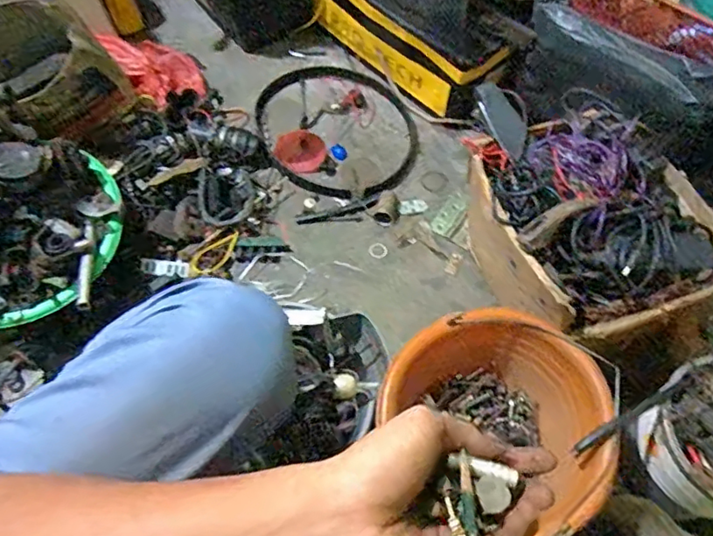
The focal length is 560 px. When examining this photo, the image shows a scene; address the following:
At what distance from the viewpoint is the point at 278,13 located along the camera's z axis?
1110 mm

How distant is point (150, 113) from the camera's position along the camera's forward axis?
0.915m

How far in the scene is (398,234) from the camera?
909 mm

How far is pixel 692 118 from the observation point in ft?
2.648

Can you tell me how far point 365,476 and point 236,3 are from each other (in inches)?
41.01

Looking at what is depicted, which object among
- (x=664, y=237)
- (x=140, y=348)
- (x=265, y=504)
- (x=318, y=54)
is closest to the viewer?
(x=265, y=504)

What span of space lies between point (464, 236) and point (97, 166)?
564 mm

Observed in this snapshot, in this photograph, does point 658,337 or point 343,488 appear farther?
point 658,337

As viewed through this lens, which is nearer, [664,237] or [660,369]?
[664,237]

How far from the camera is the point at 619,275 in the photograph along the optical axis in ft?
2.043

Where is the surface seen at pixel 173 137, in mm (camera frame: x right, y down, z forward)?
(-294, -213, 920)

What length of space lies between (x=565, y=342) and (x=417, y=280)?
0.265m

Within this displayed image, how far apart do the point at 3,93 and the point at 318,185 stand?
0.453m

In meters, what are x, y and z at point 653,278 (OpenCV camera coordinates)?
(0.330, 0.011, 0.611)

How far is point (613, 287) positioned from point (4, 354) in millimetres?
792

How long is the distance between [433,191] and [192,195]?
396 millimetres

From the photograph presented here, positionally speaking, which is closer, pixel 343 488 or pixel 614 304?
pixel 343 488

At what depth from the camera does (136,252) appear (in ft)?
2.765

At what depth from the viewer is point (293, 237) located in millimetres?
911

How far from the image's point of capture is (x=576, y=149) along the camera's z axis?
0.677m

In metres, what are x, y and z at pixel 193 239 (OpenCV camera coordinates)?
(-0.248, -0.045, 0.881)

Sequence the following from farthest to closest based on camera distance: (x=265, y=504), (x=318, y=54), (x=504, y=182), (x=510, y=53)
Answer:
(x=318, y=54) → (x=510, y=53) → (x=504, y=182) → (x=265, y=504)

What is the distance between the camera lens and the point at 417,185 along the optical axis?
3.157ft
